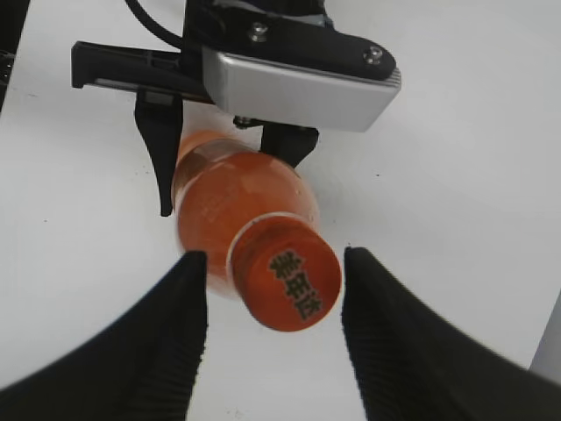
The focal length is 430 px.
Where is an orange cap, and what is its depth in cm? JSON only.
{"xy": [285, 267], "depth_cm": 11.3}
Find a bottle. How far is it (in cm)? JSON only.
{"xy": [246, 210], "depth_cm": 13.6}
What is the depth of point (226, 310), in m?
0.364
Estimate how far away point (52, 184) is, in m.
0.315
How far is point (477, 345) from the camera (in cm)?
7.6
